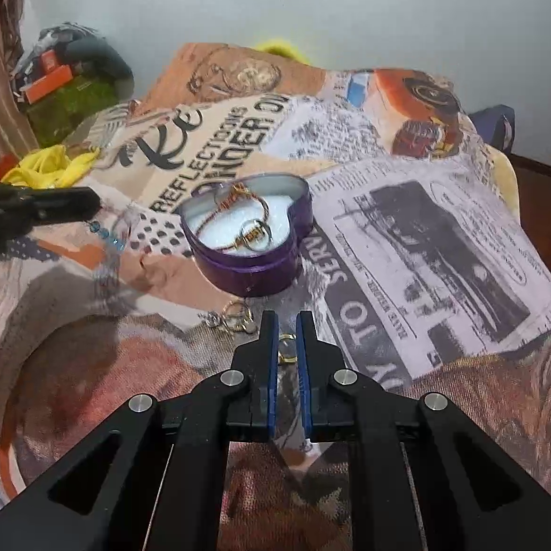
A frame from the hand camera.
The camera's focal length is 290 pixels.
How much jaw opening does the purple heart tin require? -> roughly 0.091 meters
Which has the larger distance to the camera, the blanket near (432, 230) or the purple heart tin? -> the blanket
